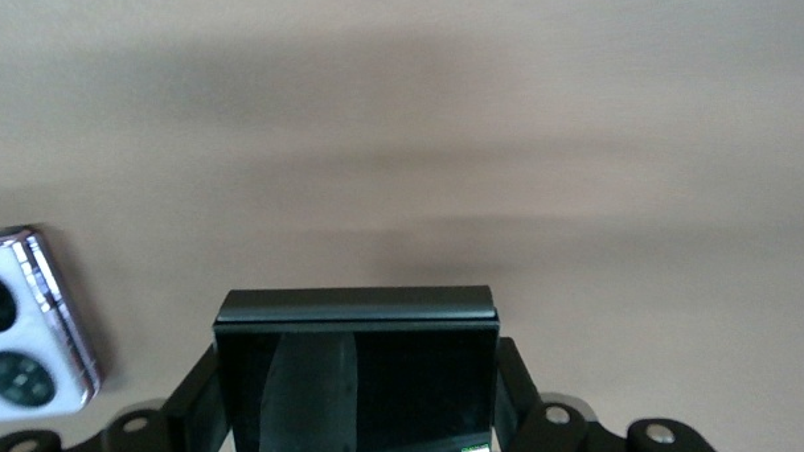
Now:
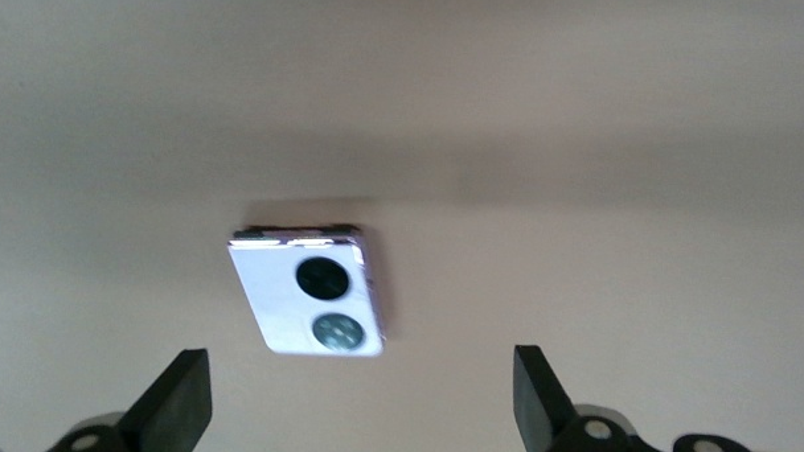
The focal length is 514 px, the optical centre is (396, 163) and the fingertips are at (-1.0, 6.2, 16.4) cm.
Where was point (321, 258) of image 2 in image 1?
out of view
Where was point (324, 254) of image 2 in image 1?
out of view
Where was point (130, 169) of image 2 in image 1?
out of view
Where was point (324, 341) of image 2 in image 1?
[4, 397]
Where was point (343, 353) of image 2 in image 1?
[30, 413]
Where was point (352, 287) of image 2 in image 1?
[21, 308]
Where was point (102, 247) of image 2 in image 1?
out of view
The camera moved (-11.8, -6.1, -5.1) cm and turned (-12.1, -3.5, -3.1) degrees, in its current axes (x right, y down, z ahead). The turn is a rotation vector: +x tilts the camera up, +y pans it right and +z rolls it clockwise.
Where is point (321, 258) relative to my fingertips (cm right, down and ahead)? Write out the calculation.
Same point in image 1: out of view, so can't triangulate
Depth ≈ 26.7 cm
Right of the camera = (x − centre x) × depth ÷ focal length = (321 − 396) × 26.7 ÷ 514 = -3.9 cm
Down from the camera = (y − centre y) × depth ÷ focal length = (258 − 163) × 26.7 ÷ 514 = 4.9 cm
Offset = (right, down, depth) − fingertips = (-3.9, 4.9, 26.7) − (-1.0, 6.2, 16.4) = (-2.9, -1.3, 10.3) cm
Between the fingers? no
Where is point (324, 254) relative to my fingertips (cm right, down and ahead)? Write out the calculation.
Same point in image 1: out of view, so can't triangulate
Depth ≈ 26.6 cm
Right of the camera = (x − centre x) × depth ÷ focal length = (324 − 396) × 26.6 ÷ 514 = -3.7 cm
Down from the camera = (y − centre y) × depth ÷ focal length = (254 − 163) × 26.6 ÷ 514 = 4.7 cm
Offset = (right, down, depth) − fingertips = (-3.7, 4.7, 26.6) − (-1.0, 6.2, 16.4) = (-2.7, -1.5, 10.2) cm
Between the fingers? no
